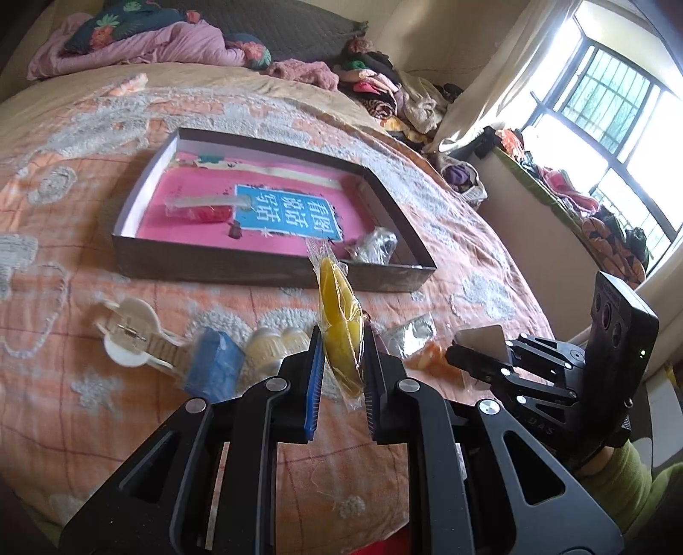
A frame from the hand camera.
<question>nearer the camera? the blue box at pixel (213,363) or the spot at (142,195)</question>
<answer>blue box at pixel (213,363)</answer>
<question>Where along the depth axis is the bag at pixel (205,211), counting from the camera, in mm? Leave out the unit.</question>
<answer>214</answer>
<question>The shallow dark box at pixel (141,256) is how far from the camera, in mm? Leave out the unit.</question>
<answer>146</answer>
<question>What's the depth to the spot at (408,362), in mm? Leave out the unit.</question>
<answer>230</answer>
